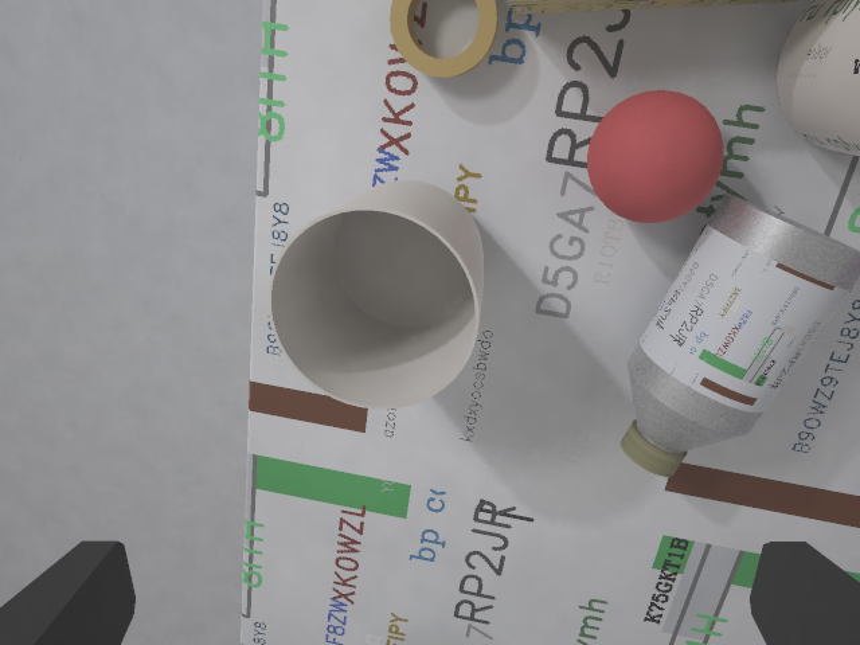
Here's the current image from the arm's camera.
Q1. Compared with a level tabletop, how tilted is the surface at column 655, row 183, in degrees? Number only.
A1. 16

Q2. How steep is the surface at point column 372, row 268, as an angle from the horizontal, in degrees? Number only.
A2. 0

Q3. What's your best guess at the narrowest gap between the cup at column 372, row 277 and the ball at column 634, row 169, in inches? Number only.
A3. 2

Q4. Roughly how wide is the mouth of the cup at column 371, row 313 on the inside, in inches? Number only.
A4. 3

